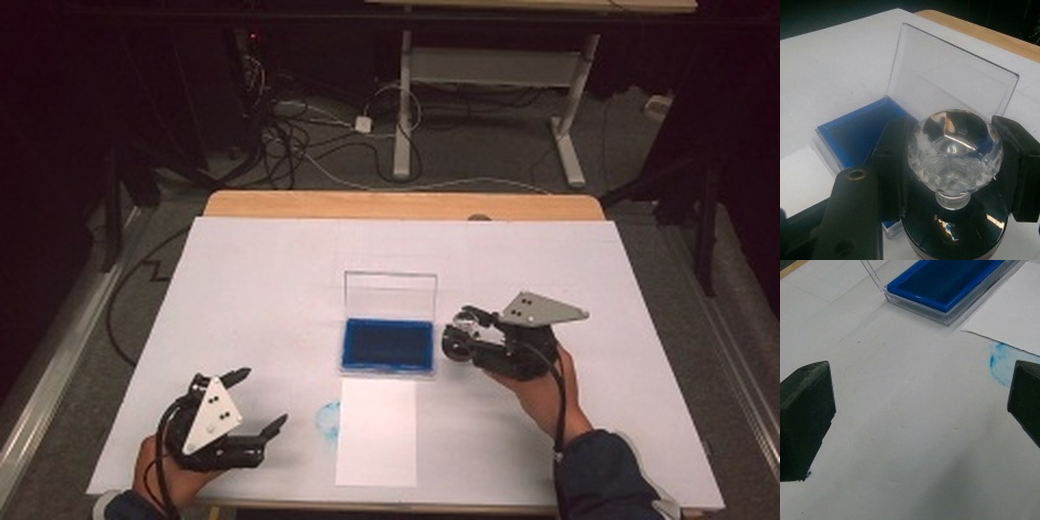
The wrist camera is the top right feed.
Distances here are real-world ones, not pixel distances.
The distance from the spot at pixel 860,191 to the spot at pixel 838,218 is 1 cm.
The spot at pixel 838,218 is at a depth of 6 cm.
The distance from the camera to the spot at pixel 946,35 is 45 cm.
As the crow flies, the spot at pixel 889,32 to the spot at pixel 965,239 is 45 cm.
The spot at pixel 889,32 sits 47 cm from the camera.
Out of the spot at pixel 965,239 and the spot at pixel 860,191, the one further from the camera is the spot at pixel 965,239.
